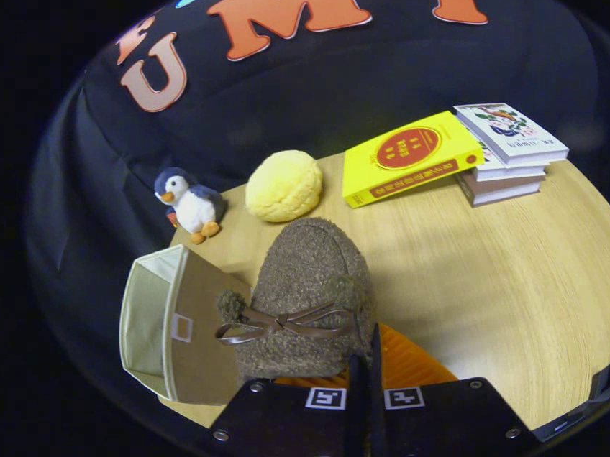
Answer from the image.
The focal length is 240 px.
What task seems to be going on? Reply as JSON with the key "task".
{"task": "gripping a fuzzy brown slipper with a bow above a table"}
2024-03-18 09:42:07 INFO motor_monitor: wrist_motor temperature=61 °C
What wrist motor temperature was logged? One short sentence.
The logged wrist motor temperature was 61 °C.
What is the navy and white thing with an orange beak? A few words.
A plush penguin toy
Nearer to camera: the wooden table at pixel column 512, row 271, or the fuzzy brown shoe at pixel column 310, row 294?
the fuzzy brown shoe
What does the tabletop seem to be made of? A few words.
Light-coloured wood
